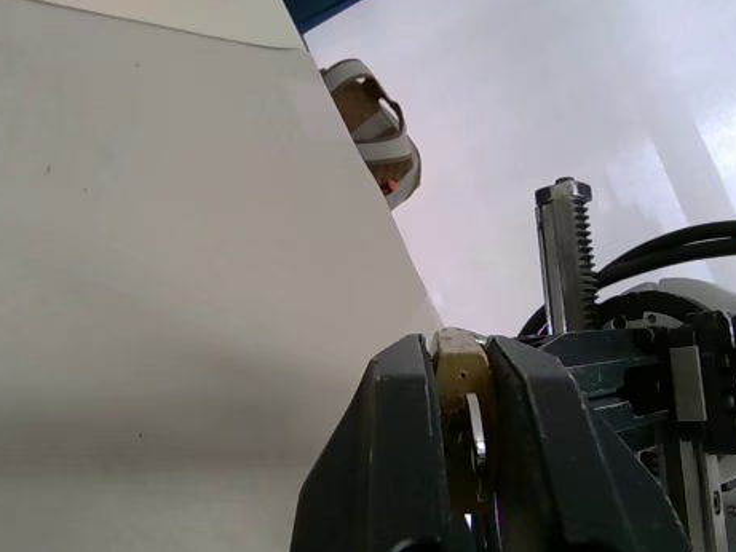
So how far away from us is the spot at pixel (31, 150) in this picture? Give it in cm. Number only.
25.1
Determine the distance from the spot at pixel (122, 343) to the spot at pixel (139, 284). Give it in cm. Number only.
3.4
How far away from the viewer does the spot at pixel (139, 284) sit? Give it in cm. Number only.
26.9
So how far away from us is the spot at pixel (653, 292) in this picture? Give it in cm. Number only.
17.6
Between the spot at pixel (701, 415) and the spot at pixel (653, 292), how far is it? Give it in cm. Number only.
4.0
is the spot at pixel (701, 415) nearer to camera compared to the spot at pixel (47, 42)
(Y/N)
Y
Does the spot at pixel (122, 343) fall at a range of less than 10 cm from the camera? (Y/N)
N
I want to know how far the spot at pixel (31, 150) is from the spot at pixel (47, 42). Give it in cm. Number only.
7.1
